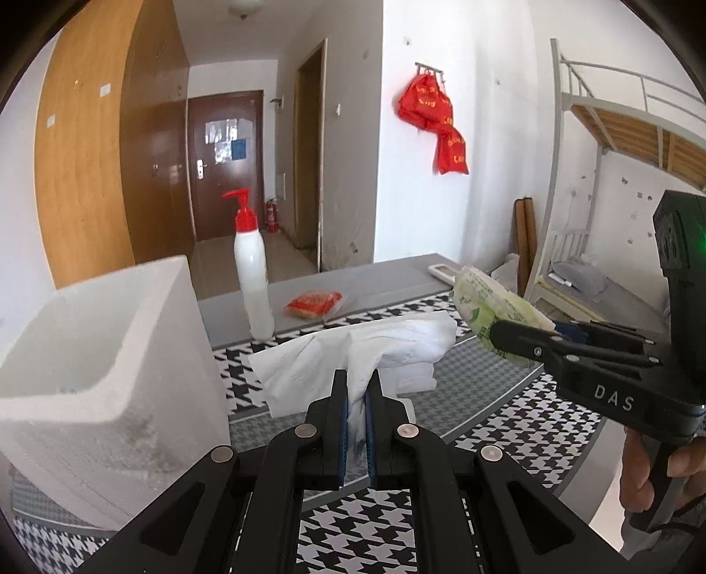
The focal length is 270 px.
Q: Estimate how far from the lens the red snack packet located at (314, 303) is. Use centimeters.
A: That's 40 centimeters.
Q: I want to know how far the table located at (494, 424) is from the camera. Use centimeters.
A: Its depth is about 24 centimeters.
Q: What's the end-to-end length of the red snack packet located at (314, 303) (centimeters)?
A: Looks like 8 centimeters.
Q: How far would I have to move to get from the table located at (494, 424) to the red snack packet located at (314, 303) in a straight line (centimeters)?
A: My estimate is 29 centimeters.
